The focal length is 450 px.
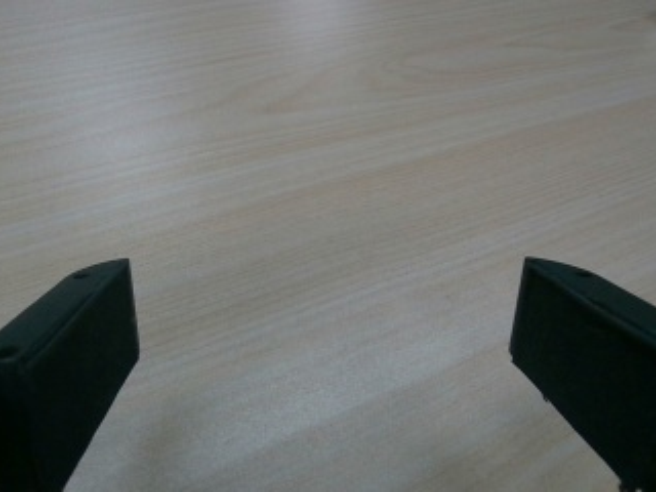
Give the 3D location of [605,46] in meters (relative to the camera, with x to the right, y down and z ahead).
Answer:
(0.167, -0.121, 0.282)

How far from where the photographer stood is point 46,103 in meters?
0.189

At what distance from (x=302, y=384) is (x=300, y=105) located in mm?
135

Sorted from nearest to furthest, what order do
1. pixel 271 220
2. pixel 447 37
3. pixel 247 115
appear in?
pixel 271 220
pixel 247 115
pixel 447 37

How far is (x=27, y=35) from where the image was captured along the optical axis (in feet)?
0.740

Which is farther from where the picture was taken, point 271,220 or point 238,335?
point 271,220

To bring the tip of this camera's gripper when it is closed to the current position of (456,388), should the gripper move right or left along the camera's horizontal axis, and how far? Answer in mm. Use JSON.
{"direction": "right", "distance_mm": 36}

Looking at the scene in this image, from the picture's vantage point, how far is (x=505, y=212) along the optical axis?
0.572 ft

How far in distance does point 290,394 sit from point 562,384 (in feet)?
0.214

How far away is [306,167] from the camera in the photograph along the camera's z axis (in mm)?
179

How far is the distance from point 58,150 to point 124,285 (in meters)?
0.122

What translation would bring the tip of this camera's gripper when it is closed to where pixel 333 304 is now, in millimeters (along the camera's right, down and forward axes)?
(2, 11, 25)

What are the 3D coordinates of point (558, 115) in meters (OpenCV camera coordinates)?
(0.110, -0.062, 0.222)

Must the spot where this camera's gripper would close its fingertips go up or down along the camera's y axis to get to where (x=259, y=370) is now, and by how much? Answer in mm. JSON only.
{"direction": "down", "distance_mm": 27}

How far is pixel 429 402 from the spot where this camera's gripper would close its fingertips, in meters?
0.045

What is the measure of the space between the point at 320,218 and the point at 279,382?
6.4cm

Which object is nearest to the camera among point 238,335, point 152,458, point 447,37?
point 152,458

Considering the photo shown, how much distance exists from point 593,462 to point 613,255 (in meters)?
0.078

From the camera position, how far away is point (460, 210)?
0.173 meters

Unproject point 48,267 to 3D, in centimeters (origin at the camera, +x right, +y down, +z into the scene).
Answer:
(-8.9, 0.7, 13.4)

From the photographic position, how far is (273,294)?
0.139 meters

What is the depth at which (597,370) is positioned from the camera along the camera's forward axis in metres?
0.074

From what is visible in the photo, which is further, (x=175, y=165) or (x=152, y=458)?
(x=175, y=165)

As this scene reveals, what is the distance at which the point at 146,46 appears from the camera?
0.756 ft

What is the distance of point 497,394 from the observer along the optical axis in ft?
0.414

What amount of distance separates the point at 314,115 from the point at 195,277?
0.101 metres

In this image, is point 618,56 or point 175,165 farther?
point 618,56
